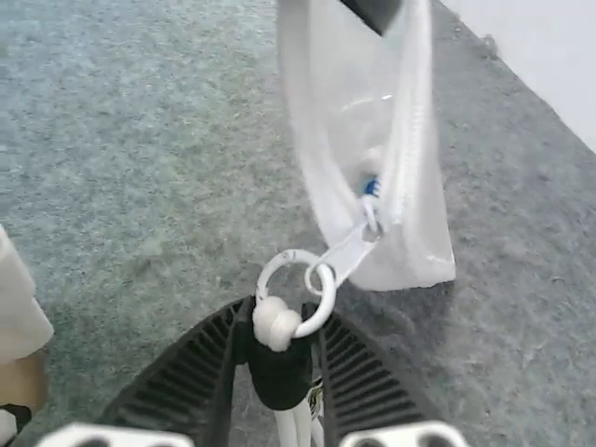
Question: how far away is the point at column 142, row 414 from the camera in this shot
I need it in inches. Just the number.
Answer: 3.1

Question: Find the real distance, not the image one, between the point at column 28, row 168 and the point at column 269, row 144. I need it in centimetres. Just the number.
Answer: 16.3

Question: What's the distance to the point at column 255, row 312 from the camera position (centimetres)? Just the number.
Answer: 11.9

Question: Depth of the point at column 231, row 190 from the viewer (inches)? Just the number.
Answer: 11.6

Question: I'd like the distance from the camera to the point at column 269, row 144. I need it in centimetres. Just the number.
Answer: 33.1

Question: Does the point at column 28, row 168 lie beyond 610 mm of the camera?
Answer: no

